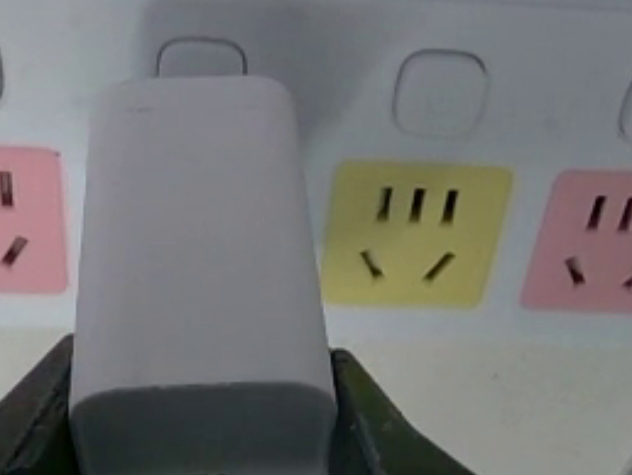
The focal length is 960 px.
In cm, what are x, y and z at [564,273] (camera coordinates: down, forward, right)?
(0.7, 19.5, 4.9)

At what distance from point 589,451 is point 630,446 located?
0.039 feet

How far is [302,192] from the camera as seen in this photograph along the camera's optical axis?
0.438 ft

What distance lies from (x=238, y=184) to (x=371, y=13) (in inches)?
1.83

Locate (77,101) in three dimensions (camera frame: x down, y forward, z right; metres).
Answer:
(-0.023, 0.163, -0.041)

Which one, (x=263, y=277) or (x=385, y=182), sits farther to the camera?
(x=385, y=182)

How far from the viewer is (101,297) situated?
4.60 inches

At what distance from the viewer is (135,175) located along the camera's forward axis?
130 mm

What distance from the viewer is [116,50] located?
0.158 meters

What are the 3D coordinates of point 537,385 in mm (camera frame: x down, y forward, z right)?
(39, 255, 58)

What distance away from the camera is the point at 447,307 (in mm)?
198

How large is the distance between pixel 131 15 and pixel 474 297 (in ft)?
0.292

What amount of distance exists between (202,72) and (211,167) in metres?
0.036

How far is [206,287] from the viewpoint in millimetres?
118

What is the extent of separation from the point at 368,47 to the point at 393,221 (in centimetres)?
3.6

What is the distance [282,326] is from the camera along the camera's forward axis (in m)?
0.115

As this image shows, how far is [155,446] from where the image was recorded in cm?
11.4

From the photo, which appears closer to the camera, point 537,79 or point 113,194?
point 113,194

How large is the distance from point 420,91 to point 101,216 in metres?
0.066

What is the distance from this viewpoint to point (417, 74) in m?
0.166
